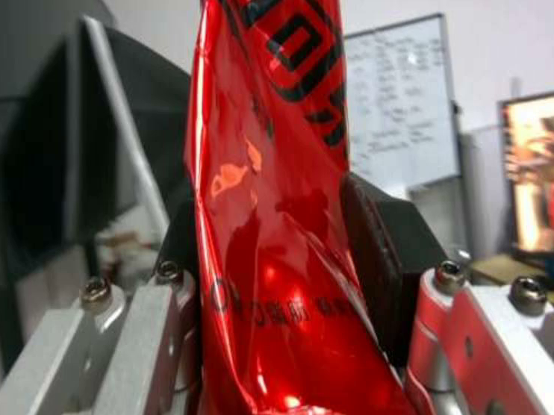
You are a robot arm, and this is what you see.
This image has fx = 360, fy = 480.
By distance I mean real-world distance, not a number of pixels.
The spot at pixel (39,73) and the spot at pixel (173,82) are 0.40 metres apart.
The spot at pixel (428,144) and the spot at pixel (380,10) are 0.77 metres apart.
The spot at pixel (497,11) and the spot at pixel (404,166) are 1.11 metres apart.
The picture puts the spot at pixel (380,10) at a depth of 2.48 metres.
